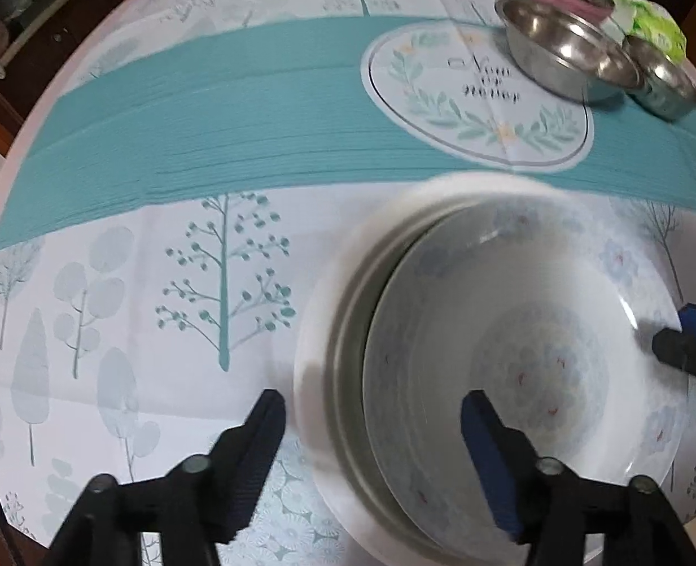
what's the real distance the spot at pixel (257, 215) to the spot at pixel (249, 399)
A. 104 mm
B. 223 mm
A.
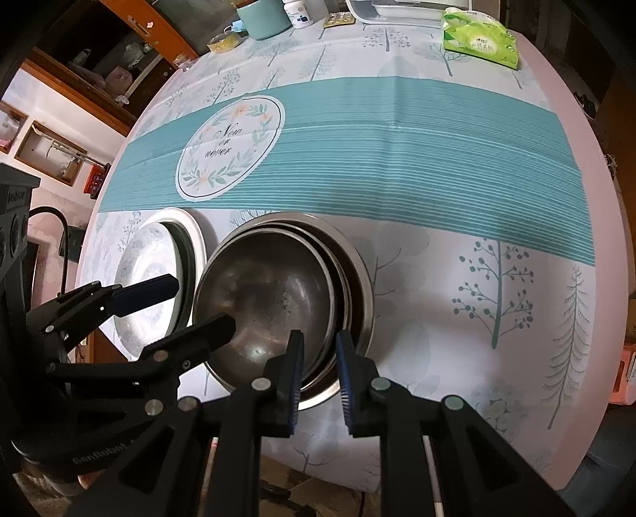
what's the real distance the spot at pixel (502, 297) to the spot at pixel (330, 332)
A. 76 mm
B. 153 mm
B.
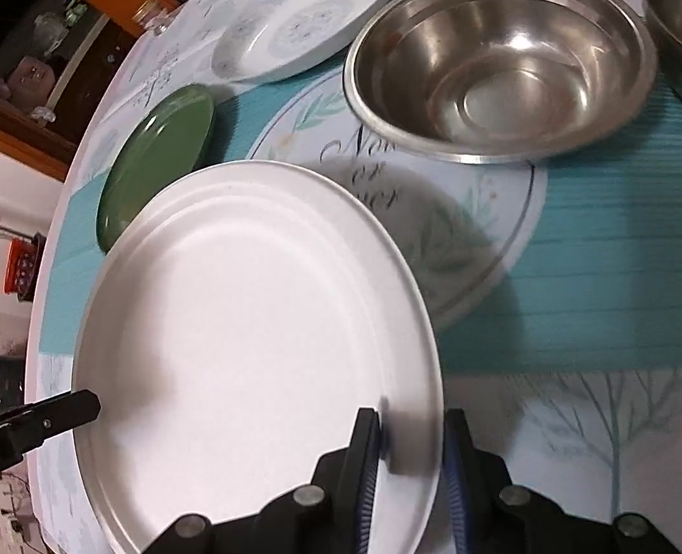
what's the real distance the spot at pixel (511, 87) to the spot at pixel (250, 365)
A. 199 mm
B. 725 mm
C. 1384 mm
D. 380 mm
A.
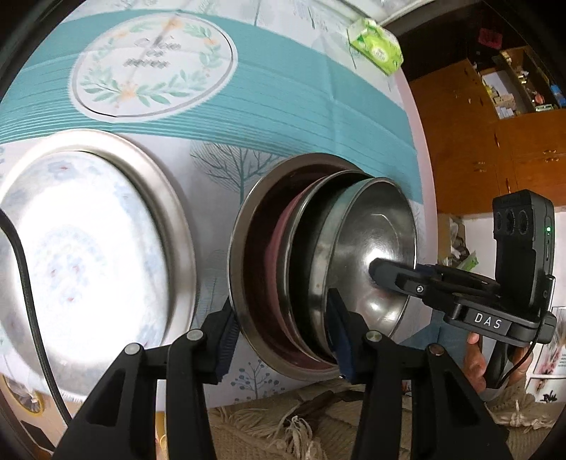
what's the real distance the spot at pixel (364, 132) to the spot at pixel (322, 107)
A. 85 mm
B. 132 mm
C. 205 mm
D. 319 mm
A.
